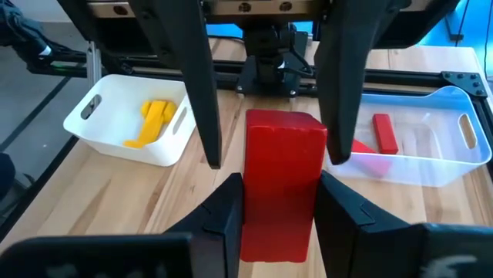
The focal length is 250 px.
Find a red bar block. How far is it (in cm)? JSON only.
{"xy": [286, 135], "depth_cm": 9.1}
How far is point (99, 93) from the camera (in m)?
0.48
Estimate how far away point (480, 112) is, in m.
0.42
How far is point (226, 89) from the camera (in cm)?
54.4
